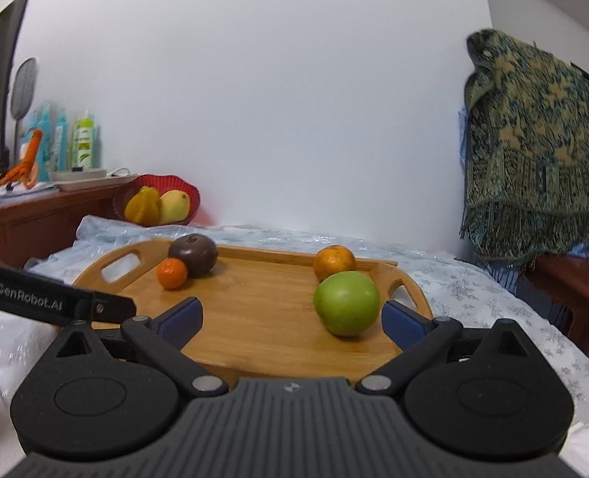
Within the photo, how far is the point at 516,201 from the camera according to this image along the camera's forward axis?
553 millimetres

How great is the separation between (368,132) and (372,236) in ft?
0.899

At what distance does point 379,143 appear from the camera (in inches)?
27.42

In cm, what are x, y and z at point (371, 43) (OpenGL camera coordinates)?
(20.8, 52.4, -62.8)

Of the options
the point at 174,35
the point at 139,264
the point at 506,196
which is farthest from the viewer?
the point at 174,35

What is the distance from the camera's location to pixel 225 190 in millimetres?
765

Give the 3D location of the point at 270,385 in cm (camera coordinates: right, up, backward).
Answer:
(-0.5, -3.2, -5.7)

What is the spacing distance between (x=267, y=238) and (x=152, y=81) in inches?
24.03

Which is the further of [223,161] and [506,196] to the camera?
[223,161]

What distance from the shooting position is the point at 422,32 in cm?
59.9

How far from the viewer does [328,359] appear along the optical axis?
0.727ft

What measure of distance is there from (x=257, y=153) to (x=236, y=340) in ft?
1.932

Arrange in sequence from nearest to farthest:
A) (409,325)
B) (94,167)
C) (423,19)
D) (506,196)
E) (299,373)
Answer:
1. (409,325)
2. (299,373)
3. (506,196)
4. (423,19)
5. (94,167)

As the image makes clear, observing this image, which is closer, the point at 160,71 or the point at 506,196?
the point at 506,196

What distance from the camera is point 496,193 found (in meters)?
0.547

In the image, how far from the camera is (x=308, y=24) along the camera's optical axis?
630 mm

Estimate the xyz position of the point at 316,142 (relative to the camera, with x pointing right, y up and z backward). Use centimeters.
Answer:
(5.6, 24.8, -71.2)

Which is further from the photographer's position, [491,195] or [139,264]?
[491,195]

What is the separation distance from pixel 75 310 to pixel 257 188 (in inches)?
25.99

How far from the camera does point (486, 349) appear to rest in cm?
6.6

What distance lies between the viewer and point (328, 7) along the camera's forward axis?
610mm

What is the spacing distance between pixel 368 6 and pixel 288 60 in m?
0.296

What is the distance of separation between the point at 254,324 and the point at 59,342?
210mm
